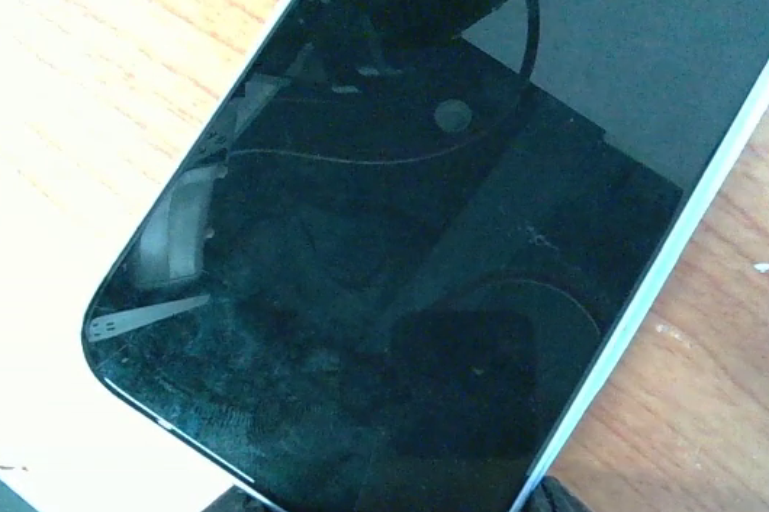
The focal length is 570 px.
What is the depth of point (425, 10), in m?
0.100
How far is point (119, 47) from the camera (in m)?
0.108
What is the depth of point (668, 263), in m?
0.096
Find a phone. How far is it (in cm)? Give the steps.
Pixel: (411, 245)
Endpoints: (260, 47), (652, 300)
Span in the image = √((652 − 260)² + (300 − 47)²) = 467 px
Physical span ≈ 8.2 cm
Distance from the camera = focal length × physical span ÷ span in the image = 570 × 8.2 ÷ 467 = 10.0 cm
